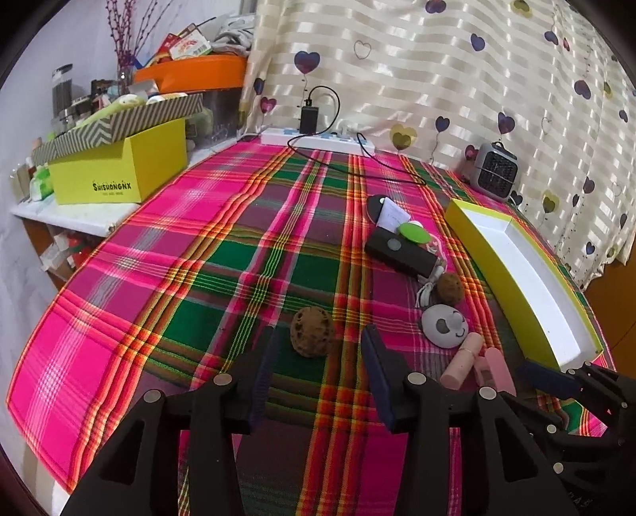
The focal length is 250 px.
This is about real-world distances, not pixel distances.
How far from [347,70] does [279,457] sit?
2.201 feet

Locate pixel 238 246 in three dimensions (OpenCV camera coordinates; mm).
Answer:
(-73, -22, 218)

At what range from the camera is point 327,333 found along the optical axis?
0.461 feet

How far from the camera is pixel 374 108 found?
19.37 inches

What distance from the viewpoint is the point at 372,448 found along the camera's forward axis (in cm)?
10.8

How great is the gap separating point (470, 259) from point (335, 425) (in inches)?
9.63

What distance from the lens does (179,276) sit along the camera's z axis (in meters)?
0.182

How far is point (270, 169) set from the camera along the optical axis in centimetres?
36.4

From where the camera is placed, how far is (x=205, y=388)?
7.0 cm

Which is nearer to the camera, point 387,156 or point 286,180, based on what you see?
point 286,180

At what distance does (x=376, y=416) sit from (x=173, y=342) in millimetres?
138

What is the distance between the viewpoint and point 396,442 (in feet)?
0.362

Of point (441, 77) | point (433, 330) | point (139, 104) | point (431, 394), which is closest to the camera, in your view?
point (431, 394)

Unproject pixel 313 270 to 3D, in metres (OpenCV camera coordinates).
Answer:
(-0.004, 0.000, 0.207)

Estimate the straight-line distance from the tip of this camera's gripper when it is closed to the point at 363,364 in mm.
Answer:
43

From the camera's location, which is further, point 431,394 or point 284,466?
point 284,466

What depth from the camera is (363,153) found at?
19.21 inches

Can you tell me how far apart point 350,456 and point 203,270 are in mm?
175

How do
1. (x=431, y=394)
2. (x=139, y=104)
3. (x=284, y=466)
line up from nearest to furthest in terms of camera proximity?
1. (x=431, y=394)
2. (x=284, y=466)
3. (x=139, y=104)

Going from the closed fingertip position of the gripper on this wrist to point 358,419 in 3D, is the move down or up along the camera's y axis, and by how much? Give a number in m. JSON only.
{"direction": "down", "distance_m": 0.051}

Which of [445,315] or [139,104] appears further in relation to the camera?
[139,104]

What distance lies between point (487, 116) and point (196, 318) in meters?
0.737

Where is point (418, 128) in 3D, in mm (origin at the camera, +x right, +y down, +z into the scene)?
(255, -357, 506)

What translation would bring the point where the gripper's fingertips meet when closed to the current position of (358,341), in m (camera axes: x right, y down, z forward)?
(0.028, 0.014, 0.031)

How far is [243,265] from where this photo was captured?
201mm

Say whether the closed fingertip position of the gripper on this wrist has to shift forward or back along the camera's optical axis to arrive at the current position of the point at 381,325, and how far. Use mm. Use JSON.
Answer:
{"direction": "forward", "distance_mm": 43}

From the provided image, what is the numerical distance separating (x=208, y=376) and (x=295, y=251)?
5.20 inches
